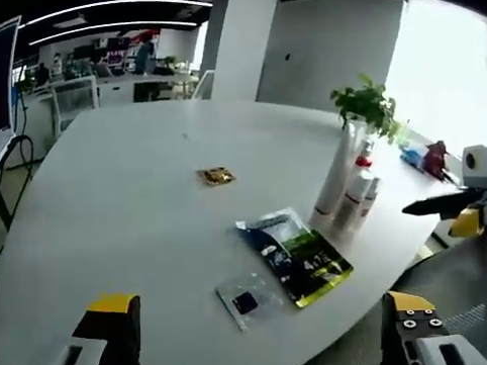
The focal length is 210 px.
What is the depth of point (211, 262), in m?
0.264
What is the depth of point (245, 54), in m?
2.491
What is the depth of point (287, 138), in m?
0.749
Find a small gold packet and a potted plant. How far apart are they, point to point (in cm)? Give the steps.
Small gold packet: at (219, 175), depth ≈ 43.9 cm
Potted plant: at (366, 104), depth ≈ 89.1 cm
Gap in the image plane ≈ 75.2 cm
Depth gap = 89.1 - 43.9 = 45.2 cm
Straight-line distance = sqrt(gap in the image plane^2 + depth gap^2) = sqrt(75.2^2 + 45.2^2) = 87.7 cm
